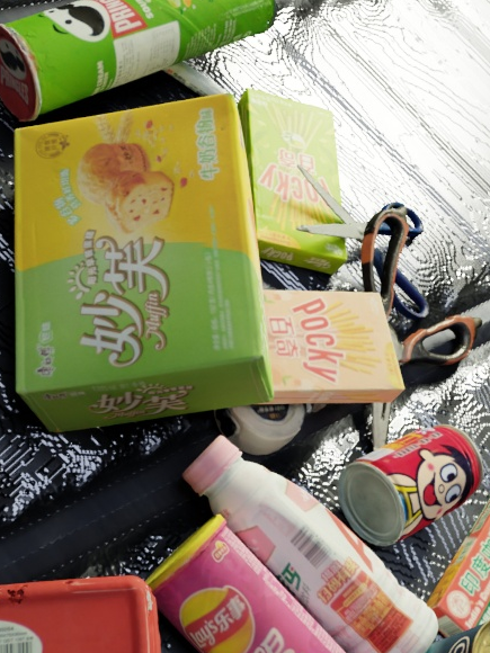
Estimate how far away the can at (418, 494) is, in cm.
76.6
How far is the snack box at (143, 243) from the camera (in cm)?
69.4
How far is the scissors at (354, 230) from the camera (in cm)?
86.6
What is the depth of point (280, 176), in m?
0.853
